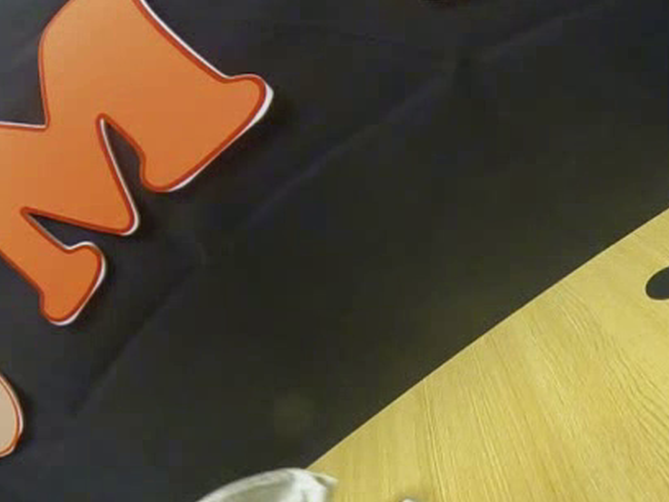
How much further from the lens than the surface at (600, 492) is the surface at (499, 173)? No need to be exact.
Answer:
22 cm.
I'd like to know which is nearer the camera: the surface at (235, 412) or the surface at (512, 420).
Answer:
The surface at (512, 420).
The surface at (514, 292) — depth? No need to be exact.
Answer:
57 cm.
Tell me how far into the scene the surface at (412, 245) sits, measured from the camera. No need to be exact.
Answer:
54 cm.
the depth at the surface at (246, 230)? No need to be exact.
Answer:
53 cm.
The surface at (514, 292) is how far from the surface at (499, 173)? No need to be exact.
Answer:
16 cm.
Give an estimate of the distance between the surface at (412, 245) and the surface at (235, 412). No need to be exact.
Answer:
32 cm.
